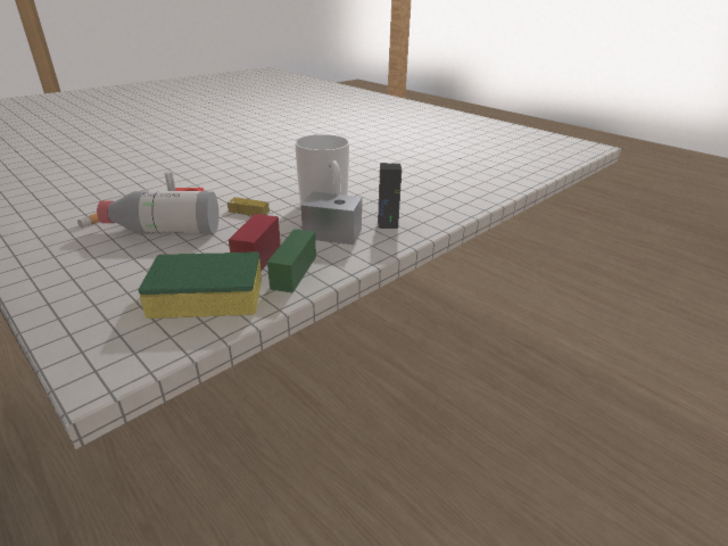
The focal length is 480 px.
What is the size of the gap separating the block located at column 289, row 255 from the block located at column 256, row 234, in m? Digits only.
0.024

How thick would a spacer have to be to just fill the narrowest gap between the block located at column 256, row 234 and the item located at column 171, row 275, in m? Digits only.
0.005

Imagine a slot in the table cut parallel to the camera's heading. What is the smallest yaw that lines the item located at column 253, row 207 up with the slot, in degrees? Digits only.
74

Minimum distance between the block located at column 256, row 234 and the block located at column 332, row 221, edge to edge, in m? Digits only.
0.036

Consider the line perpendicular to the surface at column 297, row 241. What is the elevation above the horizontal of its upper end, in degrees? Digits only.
90

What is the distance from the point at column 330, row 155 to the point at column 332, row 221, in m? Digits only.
0.099

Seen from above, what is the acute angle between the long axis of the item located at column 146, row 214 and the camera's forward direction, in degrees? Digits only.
87

